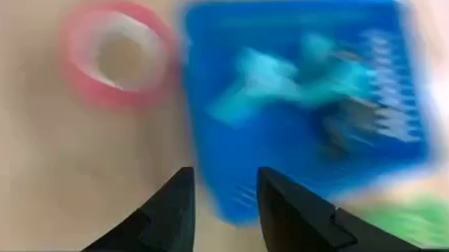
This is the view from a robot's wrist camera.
(1) Imagine someone sliding the pink tape roll over to the blue basket at [260, 23]. Right or left, in the image?
Solution: right
(2) Advancing 13 centimetres: do the gripper fingertips pass the pink tape roll?
Solution: yes
